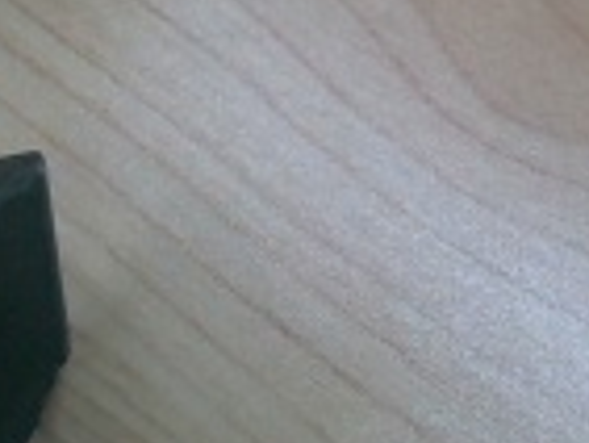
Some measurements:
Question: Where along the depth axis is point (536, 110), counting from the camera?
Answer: Roughly 4.1 inches from the viewpoint.

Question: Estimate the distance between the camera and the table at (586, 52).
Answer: 4.2 inches from the camera.

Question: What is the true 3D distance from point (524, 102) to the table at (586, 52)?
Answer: The distance is about 0.4 inches.

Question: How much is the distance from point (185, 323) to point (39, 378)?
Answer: About 0.6 inches, straight-line.

